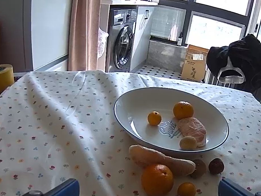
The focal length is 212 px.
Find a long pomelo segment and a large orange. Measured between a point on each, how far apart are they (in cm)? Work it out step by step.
Long pomelo segment: at (162, 159), depth ≈ 27.6 cm
Large orange: at (157, 180), depth ≈ 25.1 cm
Offset across the image ≈ 2.3 cm
Depth offset = 27.6 - 25.1 = 2.5 cm
Total distance = √(offset across the image² + depth offset²) = √(2.3² + 2.5²) = 3.4 cm
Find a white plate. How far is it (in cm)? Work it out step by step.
Location: (135, 102)
Opposite edges: (116, 101), (226, 141)
Span in pixels = √((226 - 116)² + (141 - 101)²) = 117 px
Actual span ≈ 20.6 cm
Distance = focal length · actual span / span in pixels = 212 · 20.6 / 117 = 37.3 cm
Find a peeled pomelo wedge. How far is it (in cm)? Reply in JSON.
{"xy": [192, 128], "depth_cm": 37.0}
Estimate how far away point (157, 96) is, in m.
0.443
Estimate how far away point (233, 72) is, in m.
1.233
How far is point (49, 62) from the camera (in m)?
1.031
